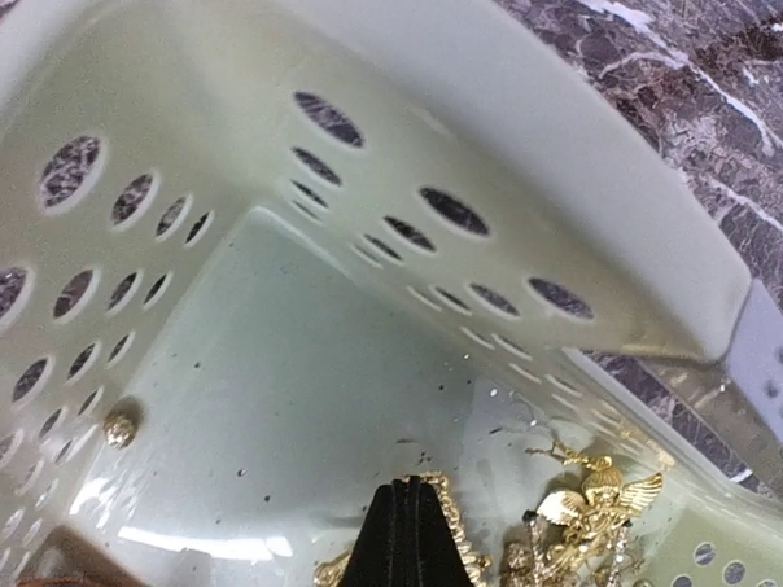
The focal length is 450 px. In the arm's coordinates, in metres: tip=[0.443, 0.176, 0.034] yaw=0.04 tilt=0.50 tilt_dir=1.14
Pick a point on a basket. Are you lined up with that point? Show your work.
Basket: pixel (272, 244)
Going straight down, the gripper lands at: (387, 471)
Gap right in the picture ≈ -0.029 m
Gap up in the picture ≈ 0.060 m
Picture right, in the arm's axes = (cos(yaw), sin(yaw)) = (cos(0.04), sin(0.04)) = (0.999, 0.040)
Picture up, in the arm's axes = (-sin(yaw), cos(yaw)) = (-0.040, 0.999)
Move = gap right · picture right + gap up · picture up = -0.029 · (0.999, 0.040) + 0.060 · (-0.040, 0.999) = (-0.031, 0.059) m
Goal = tip + move = (0.443, 0.176) + (-0.031, 0.059) = (0.412, 0.235) m
Distance to move = √((-0.031)² + 0.059²) = 0.067 m
Lined up (within 0.02 m)? 0.067 ≥ 0.02, so no
